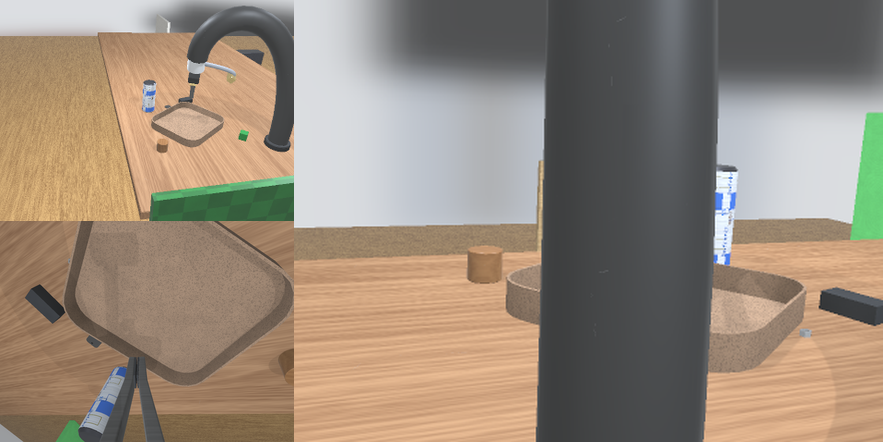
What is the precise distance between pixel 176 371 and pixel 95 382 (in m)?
0.208

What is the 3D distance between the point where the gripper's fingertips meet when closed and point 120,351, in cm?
15.0

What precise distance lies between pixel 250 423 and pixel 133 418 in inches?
44.75

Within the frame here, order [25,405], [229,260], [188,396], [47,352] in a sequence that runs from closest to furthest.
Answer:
[229,260], [188,396], [47,352], [25,405]

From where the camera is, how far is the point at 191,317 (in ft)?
0.860

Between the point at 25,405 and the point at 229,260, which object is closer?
the point at 229,260

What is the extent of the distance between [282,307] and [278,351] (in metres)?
0.078

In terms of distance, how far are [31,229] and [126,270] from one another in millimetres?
147

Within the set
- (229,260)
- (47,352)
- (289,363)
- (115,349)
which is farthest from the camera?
(47,352)

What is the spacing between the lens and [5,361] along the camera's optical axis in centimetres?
50.1

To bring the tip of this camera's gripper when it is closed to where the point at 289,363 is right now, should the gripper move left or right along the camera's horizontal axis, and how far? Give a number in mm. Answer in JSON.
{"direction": "right", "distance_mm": 190}

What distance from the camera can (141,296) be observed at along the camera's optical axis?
0.875 ft

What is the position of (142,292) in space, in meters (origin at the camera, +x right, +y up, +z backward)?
(-0.006, 0.056, -0.262)

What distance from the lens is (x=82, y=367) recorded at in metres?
0.413

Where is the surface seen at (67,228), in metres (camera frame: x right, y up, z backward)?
(-0.105, 0.135, -0.244)

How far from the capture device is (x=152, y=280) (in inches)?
9.74

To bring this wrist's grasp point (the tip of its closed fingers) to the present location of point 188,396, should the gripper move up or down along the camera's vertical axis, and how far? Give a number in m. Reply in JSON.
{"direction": "down", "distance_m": 0.102}

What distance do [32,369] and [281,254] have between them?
558 mm

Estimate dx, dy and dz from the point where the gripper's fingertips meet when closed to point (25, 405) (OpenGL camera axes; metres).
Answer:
(-0.414, -0.228, -0.483)

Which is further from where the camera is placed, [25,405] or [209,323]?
[25,405]

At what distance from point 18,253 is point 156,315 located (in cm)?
23.6

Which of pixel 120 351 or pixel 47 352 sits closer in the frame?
pixel 120 351

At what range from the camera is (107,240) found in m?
0.235

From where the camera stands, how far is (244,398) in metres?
0.327

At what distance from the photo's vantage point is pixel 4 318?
1.296 feet

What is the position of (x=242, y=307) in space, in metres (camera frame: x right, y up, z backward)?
(0.121, 0.030, -0.234)

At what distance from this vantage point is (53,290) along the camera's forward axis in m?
0.311
